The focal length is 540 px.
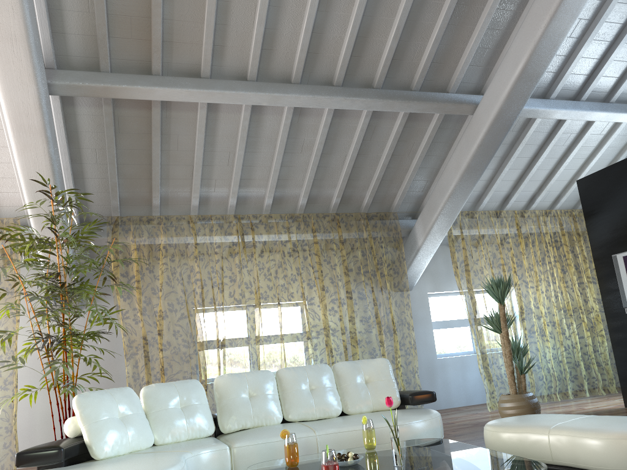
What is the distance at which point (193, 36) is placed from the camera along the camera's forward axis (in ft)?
15.3

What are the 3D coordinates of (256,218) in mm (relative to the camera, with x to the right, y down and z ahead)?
(-1281, -367, 12280)

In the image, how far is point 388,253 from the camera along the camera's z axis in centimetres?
1267

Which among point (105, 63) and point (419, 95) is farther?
point (419, 95)

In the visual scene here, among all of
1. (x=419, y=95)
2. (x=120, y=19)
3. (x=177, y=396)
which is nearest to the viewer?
(x=177, y=396)

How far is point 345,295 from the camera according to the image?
12047mm

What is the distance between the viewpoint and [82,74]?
4.58 m

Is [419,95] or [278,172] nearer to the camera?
[419,95]

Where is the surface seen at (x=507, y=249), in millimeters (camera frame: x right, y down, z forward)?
(4649, 360, 13027)

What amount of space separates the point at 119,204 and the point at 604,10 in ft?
17.7

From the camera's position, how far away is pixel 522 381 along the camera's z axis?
5726 mm

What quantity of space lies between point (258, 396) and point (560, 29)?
402 centimetres

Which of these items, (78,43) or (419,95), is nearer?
(78,43)

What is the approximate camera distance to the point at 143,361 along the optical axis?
447 inches

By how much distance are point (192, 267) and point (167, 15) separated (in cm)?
815

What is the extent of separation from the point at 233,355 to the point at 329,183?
241 inches

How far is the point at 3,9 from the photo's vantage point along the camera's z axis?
3.62 m

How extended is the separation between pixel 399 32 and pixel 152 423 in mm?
3906

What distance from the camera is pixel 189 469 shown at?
10.5 ft

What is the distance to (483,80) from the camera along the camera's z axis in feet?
18.9

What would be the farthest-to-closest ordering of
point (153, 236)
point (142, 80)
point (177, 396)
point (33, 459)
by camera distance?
point (153, 236) → point (142, 80) → point (177, 396) → point (33, 459)

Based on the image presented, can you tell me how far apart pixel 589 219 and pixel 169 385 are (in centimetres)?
504

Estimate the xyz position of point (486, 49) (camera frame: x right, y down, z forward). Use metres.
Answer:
(1.74, -1.87, 5.46)
